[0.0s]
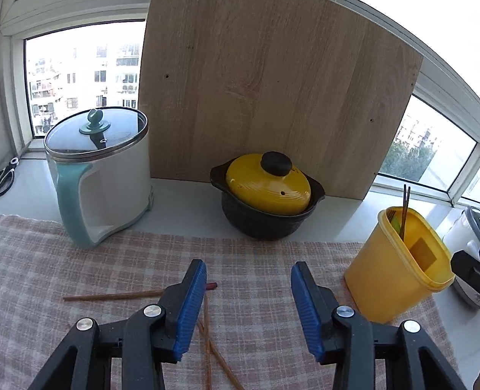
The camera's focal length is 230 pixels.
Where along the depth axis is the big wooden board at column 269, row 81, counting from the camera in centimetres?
37.3 centimetres

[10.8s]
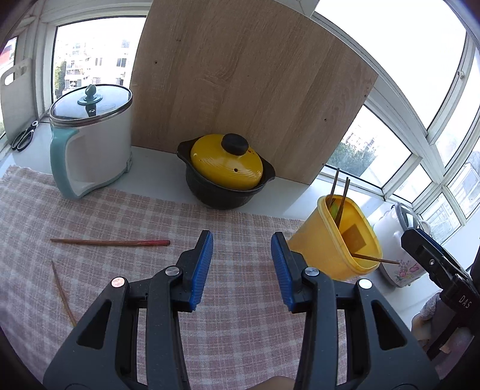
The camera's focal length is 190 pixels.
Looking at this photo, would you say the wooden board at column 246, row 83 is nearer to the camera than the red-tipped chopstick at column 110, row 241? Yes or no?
No

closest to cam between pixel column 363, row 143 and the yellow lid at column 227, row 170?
The yellow lid at column 227, row 170

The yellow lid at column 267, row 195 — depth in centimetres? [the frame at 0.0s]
33.8 centimetres

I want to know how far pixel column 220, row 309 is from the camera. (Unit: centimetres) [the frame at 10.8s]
22.9 centimetres

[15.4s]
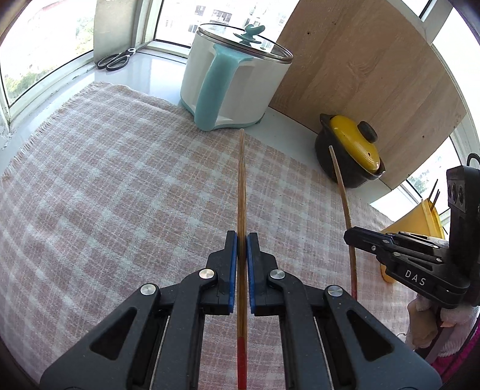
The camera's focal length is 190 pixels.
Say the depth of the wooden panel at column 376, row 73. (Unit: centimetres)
26.4 centimetres

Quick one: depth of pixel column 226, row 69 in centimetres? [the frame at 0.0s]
35.4 centimetres

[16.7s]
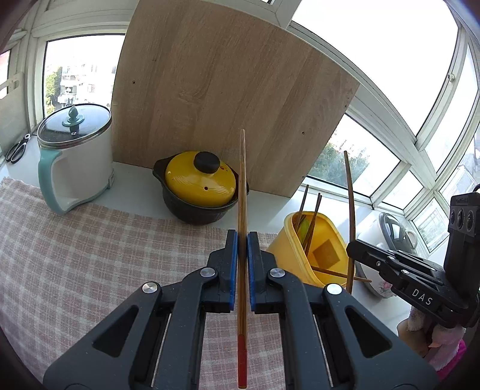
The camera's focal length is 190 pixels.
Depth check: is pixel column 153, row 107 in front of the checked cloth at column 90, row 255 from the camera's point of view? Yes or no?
No

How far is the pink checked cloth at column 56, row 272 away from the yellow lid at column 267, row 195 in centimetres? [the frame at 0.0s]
33.8 centimetres

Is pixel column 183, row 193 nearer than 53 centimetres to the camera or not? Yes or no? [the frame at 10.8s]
Yes

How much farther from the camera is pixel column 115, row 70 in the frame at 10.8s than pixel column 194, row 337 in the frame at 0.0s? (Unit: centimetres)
9.2 centimetres

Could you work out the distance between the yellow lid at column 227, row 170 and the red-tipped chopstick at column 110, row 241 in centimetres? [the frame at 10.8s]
22.4 centimetres

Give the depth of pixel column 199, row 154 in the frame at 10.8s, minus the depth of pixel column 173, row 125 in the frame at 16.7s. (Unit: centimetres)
-5.7 centimetres

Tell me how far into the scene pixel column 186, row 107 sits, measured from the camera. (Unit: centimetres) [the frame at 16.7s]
35.1 centimetres

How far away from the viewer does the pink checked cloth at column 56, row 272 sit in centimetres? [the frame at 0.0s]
25.0 centimetres

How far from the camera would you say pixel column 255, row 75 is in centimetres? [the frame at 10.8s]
32.5 centimetres

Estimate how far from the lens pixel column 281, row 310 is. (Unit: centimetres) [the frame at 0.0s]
29.1 centimetres

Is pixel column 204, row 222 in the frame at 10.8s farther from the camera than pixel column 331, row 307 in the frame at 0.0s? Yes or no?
Yes

